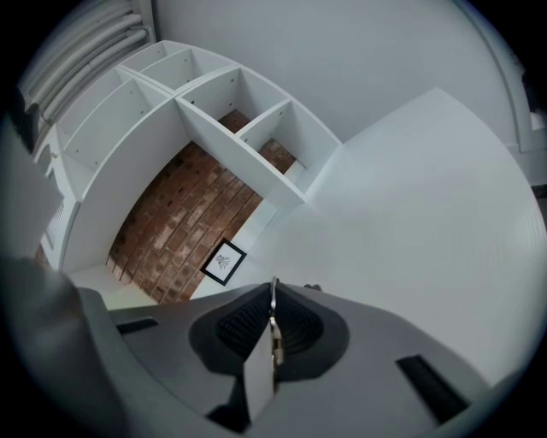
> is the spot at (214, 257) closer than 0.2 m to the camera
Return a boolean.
False
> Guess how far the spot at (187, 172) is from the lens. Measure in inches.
Approximately 20.1 in
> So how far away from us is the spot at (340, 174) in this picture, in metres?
Approximately 0.283 m
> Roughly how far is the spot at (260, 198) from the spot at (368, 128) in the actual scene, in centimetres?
Approximately 52.6 cm
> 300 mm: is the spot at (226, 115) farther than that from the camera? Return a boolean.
True
